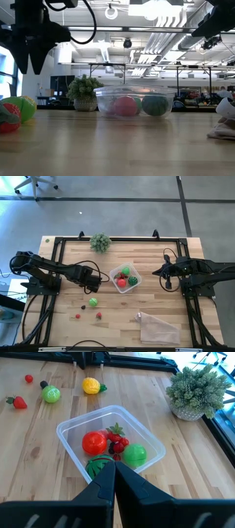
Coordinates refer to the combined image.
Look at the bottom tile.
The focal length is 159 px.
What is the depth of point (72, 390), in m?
0.561
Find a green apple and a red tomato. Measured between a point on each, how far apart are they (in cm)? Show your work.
Green apple: pixel (136, 454), depth ≈ 33.9 cm
Red tomato: pixel (94, 443), depth ≈ 35.0 cm
Offset across the image ≈ 9.3 cm
Depth offset = 35.0 - 33.9 = 1.1 cm
Straight-line distance = √(offset across the image² + depth offset²) = √(9.3² + 1.1²) = 9.4 cm
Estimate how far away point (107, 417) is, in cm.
43.2
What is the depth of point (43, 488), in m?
0.317
